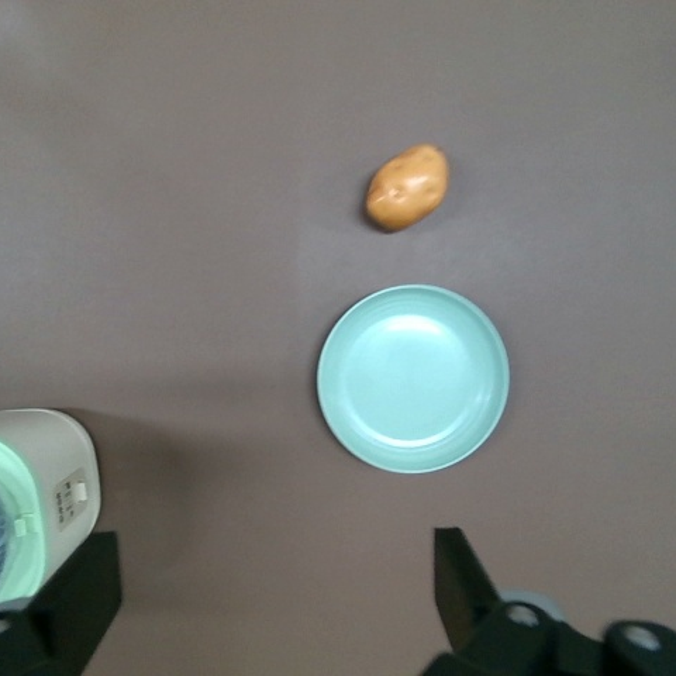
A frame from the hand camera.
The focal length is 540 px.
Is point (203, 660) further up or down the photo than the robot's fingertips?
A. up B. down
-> B
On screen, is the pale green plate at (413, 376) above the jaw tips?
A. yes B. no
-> A
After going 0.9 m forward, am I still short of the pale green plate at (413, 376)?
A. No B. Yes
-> A
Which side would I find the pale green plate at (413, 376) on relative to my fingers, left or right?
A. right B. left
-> A
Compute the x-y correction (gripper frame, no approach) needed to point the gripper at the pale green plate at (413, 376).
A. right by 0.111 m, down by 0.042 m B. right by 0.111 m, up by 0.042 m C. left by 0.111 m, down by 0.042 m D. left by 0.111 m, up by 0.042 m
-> A
